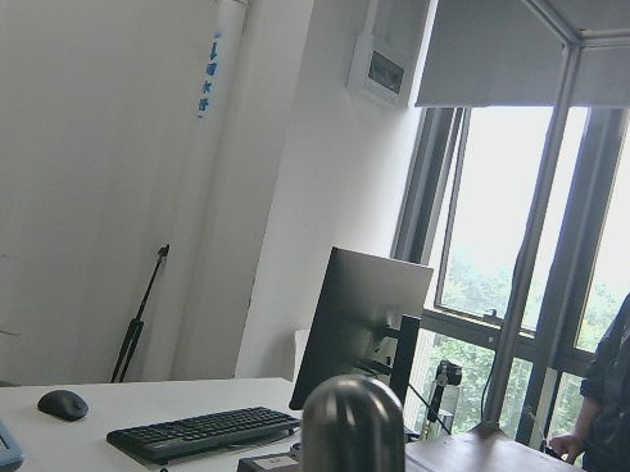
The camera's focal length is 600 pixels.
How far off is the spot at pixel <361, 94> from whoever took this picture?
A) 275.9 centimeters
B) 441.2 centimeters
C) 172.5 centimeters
A
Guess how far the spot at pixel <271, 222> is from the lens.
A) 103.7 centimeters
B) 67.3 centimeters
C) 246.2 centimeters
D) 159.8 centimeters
C
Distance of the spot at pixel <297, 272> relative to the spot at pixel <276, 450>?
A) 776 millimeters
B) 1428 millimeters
B
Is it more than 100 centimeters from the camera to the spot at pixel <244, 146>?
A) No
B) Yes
B
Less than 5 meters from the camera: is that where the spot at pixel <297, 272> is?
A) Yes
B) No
A
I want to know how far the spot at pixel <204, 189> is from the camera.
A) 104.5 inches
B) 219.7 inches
A
